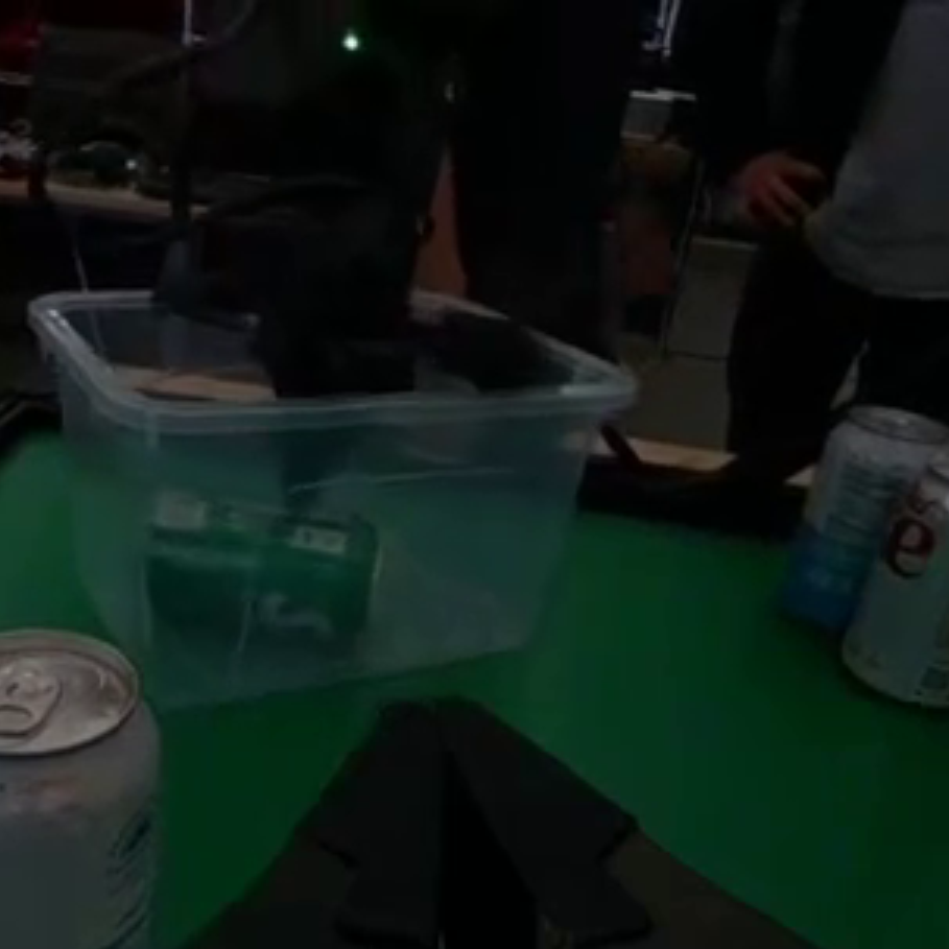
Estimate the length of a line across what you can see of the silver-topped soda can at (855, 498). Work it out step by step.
Physical size ≈ 12.8 cm
Opposite edges: (792, 616), (902, 412)
Size in the image = √((902 − 792)² + (616 − 412)²) = 232 px
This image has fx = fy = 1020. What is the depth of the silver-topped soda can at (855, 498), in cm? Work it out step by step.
Depth = focal length × physical size ÷ size in the image = 1020 × 12.8 ÷ 232 = 56.3 cm
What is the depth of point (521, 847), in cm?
7.2
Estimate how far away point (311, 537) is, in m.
0.43
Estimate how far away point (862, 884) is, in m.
0.40
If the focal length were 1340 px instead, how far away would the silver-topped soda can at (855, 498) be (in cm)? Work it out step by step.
Depth = focal length × physical size ÷ size in the image = 1340 × 12.8 ÷ 232 = 73.9 cm
